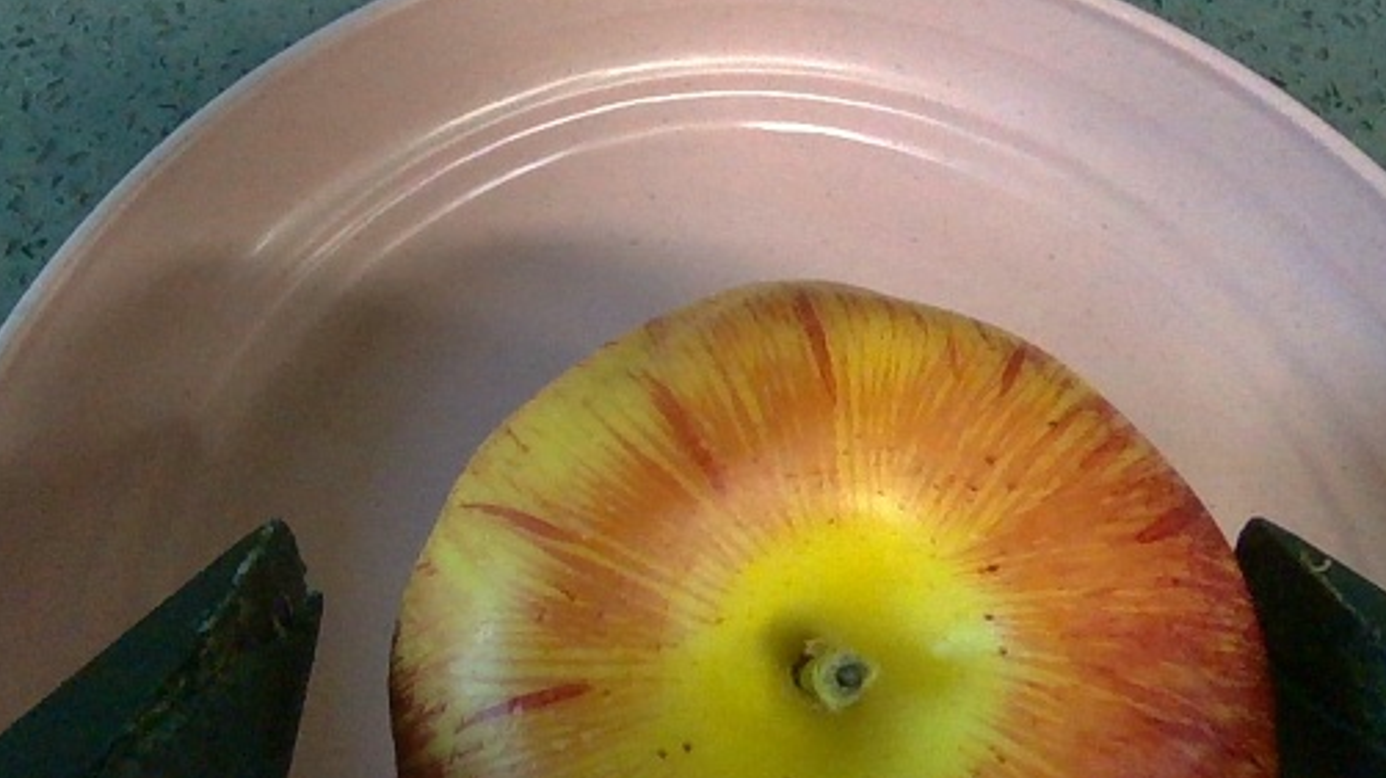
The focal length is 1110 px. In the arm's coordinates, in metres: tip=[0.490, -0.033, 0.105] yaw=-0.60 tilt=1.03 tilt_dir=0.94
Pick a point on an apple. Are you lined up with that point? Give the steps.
Apple: pixel (837, 663)
Spot straight below the gripper: (744, 537)
Offset right in the picture ~ 0.002 m
Offset up in the picture ~ -0.016 m
Picture right, in the arm's axes = (cos(yaw), sin(yaw)) = (cos(-0.60), sin(-0.60)) = (0.825, -0.565)
Picture up, in the arm's axes = (-sin(yaw), cos(yaw)) = (0.565, 0.825)
Move = offset right * picture right + offset up * picture up = 0.002 * (0.825, -0.565) + (-0.016) * (0.565, 0.825) = (-0.007, -0.014) m
Goal = tip + move = (0.490, -0.033) + (-0.007, -0.014) = (0.483, -0.047) m
Length of the move = sqrt((-0.007)**2 + (-0.014)**2) = 0.016 m
Lined up (within 0.02 m)? 0.016 < 0.02, so yes
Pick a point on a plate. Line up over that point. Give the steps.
Plate: pixel (597, 153)
Spot straight below the gripper: (744, 537)
Offset right in the picture ~ -0.015 m
Offset up in the picture ~ 0.065 m
Picture right, in the arm's axes = (cos(yaw), sin(yaw)) = (cos(-0.60), sin(-0.60)) = (0.825, -0.565)
Picture up, in the arm's axes = (-sin(yaw), cos(yaw)) = (0.565, 0.825)
Move = offset right * picture right + offset up * picture up = -0.015 * (0.825, -0.565) + 0.065 * (0.565, 0.825) = (0.024, 0.062) m
Goal = tip + move = (0.490, -0.033) + (0.024, 0.062) = (0.514, 0.029) m
Length of the move = sqrt(0.024**2 + 0.062**2) = 0.066 m
Already lined up (within 0.02 m)? 0.066 >= 0.02, so no
